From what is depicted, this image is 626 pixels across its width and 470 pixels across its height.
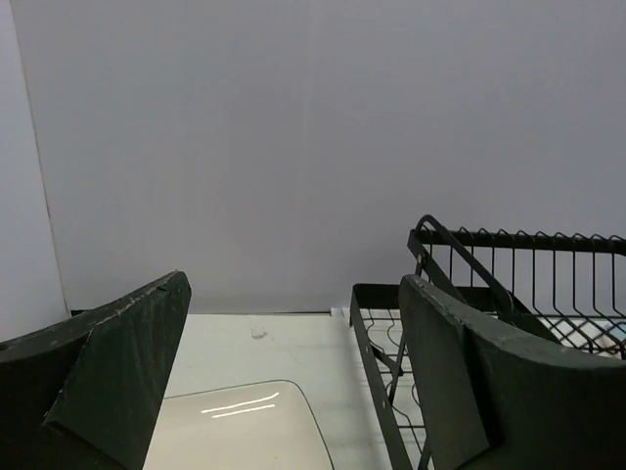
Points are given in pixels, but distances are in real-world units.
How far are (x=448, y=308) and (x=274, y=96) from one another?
52.3 centimetres

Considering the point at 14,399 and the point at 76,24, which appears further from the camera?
the point at 76,24

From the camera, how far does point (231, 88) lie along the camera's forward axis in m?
0.552

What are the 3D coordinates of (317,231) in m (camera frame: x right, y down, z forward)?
(0.020, -0.012, 0.664)

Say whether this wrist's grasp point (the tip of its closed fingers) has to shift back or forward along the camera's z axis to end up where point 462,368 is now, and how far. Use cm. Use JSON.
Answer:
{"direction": "back", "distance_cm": 6.1}

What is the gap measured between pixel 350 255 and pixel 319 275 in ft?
0.222

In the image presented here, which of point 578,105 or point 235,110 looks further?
point 578,105

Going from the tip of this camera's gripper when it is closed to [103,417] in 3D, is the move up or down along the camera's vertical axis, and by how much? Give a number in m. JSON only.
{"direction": "down", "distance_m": 0.025}

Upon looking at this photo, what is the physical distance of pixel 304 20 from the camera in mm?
532

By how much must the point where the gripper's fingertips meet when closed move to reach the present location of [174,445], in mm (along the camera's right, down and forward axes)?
(-141, 213, 275)

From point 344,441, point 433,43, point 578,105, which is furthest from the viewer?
point 578,105

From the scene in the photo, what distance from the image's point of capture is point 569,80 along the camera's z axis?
1.993 ft

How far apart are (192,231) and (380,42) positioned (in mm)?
408

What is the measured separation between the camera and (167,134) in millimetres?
562

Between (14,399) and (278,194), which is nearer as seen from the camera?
(14,399)

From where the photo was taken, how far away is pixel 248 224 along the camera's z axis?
63.9 centimetres

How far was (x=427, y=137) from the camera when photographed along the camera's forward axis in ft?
2.034

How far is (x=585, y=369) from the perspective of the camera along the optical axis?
5.0 centimetres

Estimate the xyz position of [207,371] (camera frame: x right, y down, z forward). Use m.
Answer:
(-0.136, 0.185, 0.532)

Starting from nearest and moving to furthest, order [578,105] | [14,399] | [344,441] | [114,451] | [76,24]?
1. [14,399]
2. [114,451]
3. [344,441]
4. [76,24]
5. [578,105]

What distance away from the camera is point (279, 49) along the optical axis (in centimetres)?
54.2

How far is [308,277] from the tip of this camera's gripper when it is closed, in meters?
0.551

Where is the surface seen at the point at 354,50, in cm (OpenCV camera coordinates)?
(7.1, -27.4, 55.7)

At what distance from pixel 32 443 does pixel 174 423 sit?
1.424 feet

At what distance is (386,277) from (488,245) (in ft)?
1.032

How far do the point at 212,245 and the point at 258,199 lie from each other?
0.362 ft

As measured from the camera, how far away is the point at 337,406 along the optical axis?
1.631 ft
